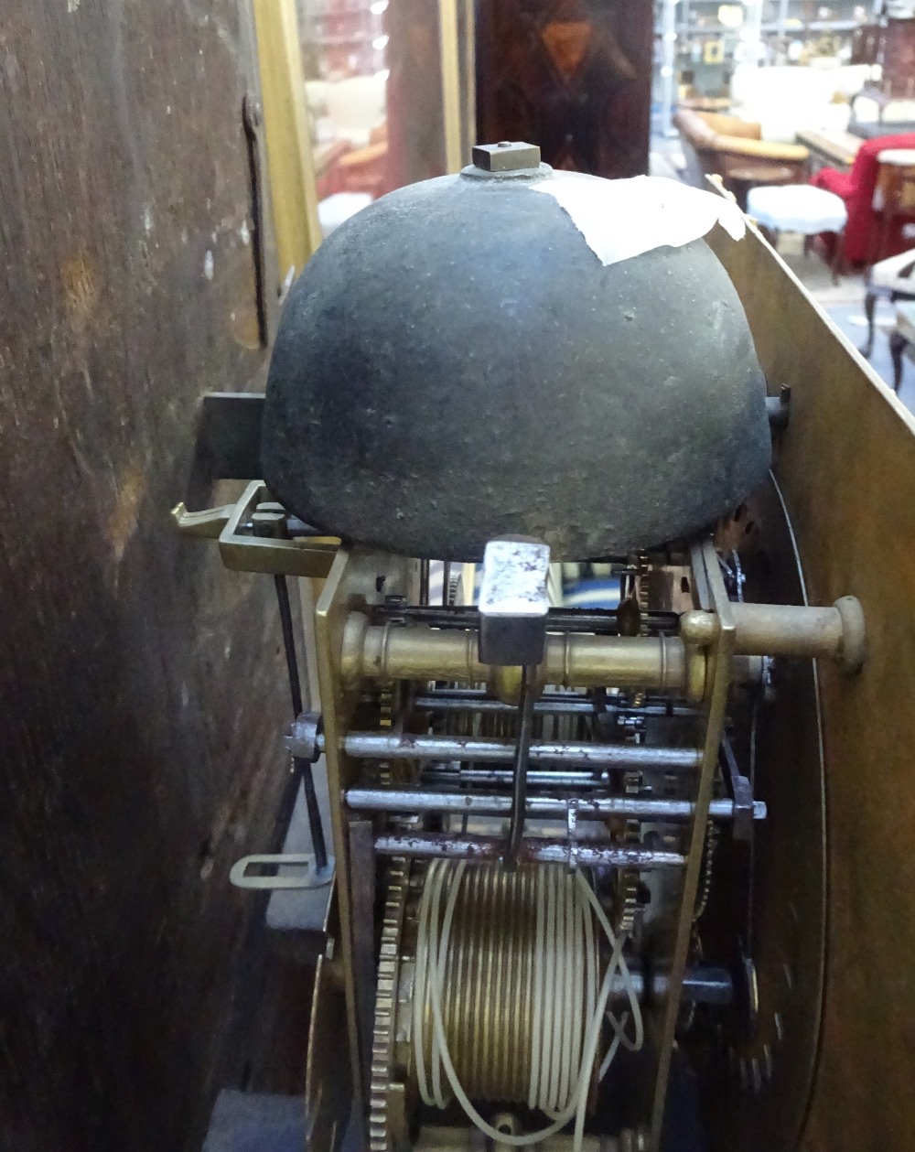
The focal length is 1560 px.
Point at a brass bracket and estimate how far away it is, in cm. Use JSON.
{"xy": [252, 543], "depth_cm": 42.4}
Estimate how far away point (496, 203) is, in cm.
38.3
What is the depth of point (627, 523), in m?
0.373
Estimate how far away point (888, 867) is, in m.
0.367
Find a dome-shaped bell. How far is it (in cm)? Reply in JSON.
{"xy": [511, 376], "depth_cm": 36.2}
